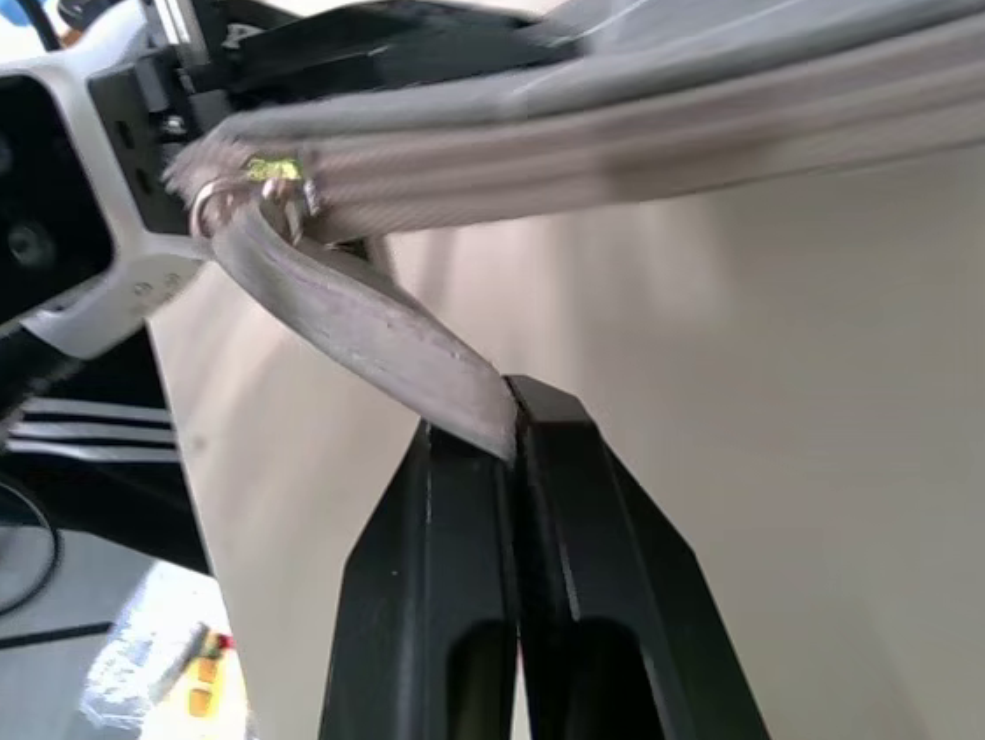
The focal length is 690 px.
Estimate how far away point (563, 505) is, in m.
0.066
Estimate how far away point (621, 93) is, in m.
0.069
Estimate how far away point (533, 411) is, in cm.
7.5
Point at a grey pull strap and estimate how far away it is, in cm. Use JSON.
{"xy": [370, 323], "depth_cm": 7.4}
